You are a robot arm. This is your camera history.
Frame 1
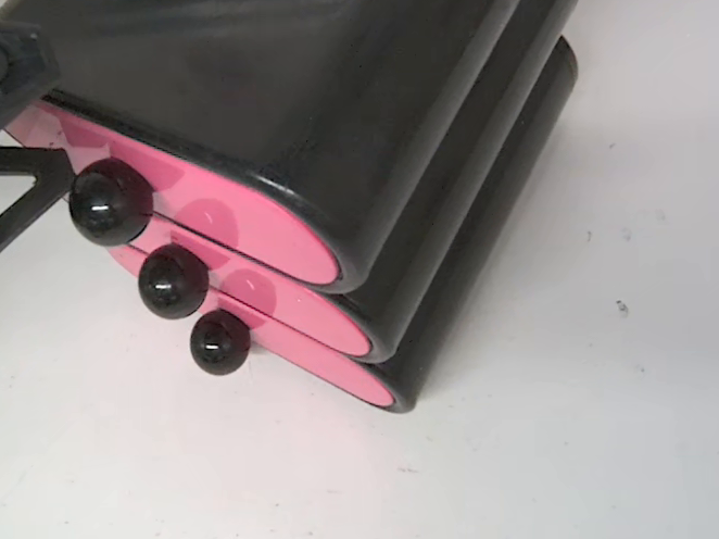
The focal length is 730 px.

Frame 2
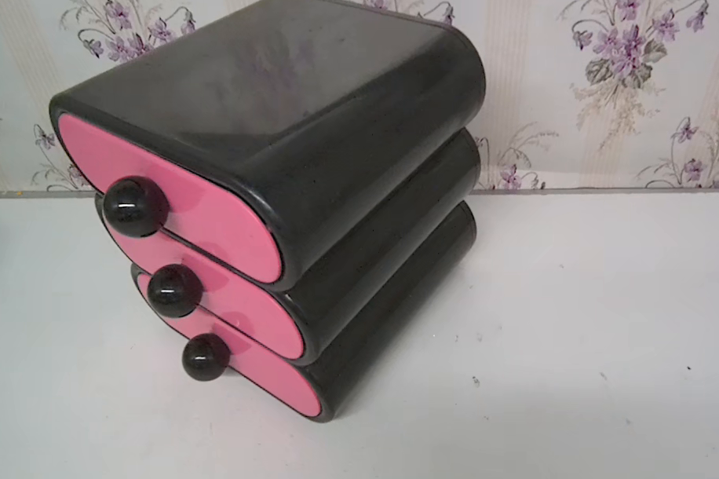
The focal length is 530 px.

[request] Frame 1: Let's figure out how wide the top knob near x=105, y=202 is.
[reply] 29 millimetres
